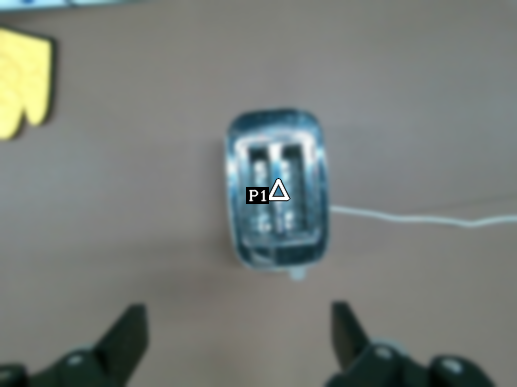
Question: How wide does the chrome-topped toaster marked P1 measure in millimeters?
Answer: That'd be about 154 mm.

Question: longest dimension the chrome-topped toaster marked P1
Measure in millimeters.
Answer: About 247 mm.

